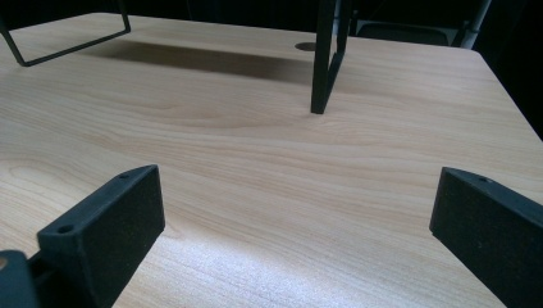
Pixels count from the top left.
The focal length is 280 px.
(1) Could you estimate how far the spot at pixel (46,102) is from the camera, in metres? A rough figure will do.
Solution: 0.35 m.
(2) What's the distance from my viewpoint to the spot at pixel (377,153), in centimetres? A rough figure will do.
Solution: 28 cm.
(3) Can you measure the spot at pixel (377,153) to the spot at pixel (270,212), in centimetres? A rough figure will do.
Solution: 13 cm.
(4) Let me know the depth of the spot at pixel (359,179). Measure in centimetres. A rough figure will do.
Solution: 25 cm.
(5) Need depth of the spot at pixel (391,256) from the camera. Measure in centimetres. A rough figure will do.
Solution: 19 cm.
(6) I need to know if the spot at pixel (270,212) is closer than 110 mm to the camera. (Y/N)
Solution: N.
